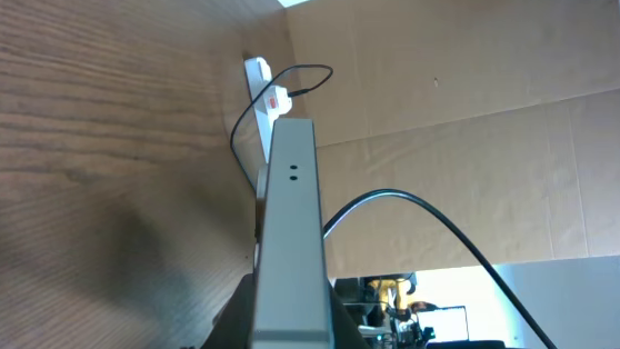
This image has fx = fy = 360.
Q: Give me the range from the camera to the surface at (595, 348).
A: 344.3cm
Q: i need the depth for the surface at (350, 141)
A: 104.1cm
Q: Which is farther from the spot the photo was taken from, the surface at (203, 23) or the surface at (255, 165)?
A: the surface at (255, 165)
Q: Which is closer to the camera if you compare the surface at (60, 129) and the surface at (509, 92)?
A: the surface at (60, 129)
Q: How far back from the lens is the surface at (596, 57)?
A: 87.3cm
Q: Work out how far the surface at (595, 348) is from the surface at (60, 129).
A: 455.2cm
